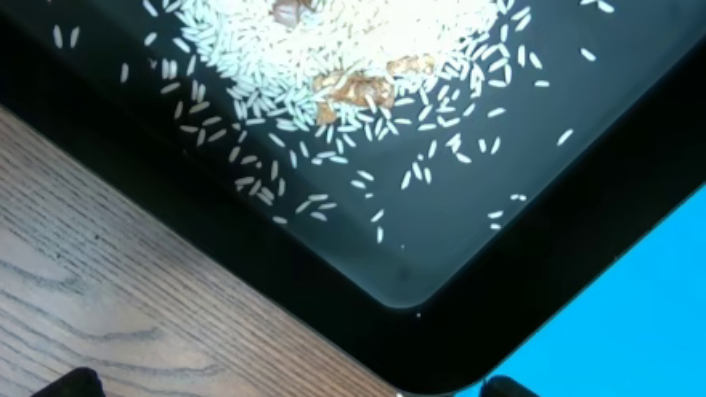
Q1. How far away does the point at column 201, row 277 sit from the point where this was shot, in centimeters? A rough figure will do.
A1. About 20 cm.

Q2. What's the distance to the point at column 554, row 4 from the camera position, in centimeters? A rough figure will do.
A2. About 19 cm.

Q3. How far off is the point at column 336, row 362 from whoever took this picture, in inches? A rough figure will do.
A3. About 9 in.

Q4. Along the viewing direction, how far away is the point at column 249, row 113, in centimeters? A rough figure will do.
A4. About 18 cm.

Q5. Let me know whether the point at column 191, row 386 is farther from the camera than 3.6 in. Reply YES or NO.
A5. YES.

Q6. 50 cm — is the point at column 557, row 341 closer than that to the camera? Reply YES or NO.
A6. YES.

